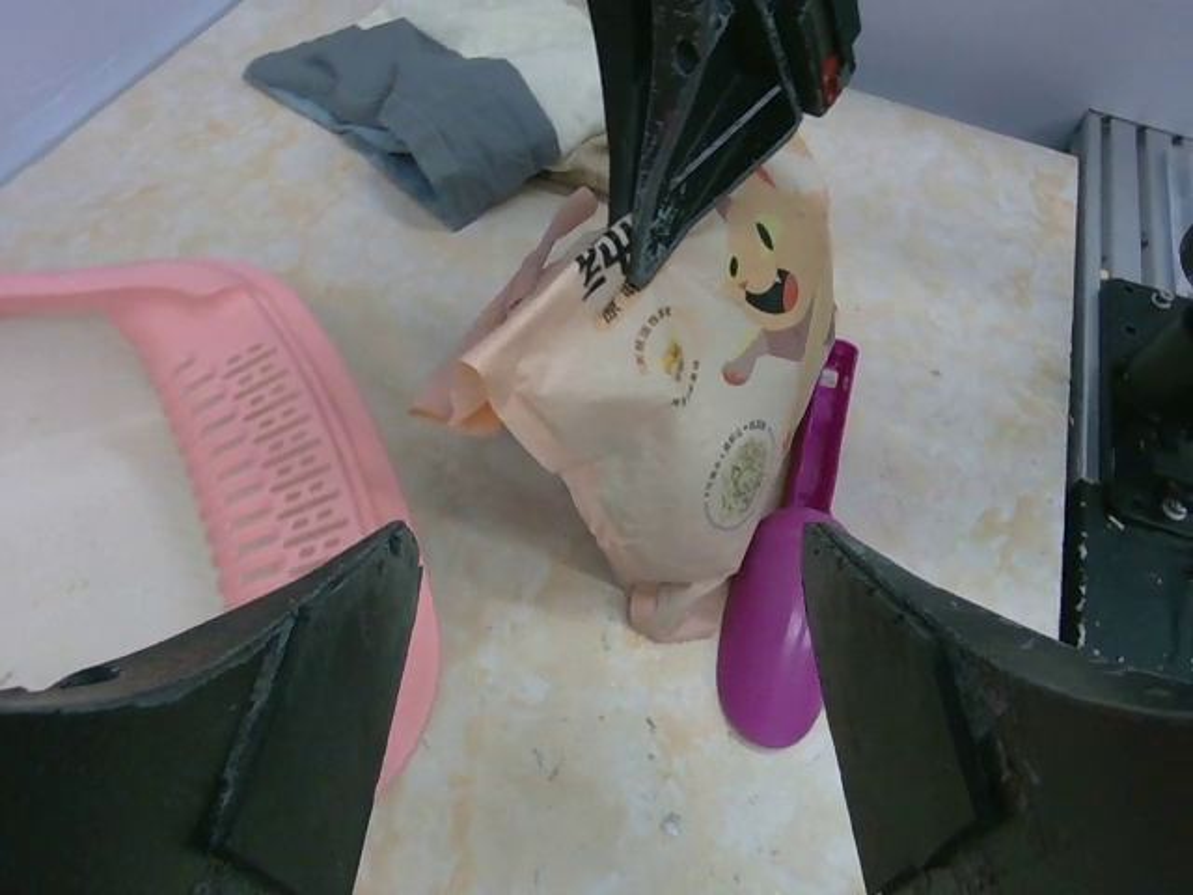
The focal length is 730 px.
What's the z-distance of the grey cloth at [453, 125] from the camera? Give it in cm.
About 46.3 cm.
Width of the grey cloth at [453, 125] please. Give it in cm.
About 9.4 cm.
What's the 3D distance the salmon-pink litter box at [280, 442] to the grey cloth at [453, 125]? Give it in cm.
About 26.6 cm.
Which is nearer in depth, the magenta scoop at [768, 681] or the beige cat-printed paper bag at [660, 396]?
The beige cat-printed paper bag.
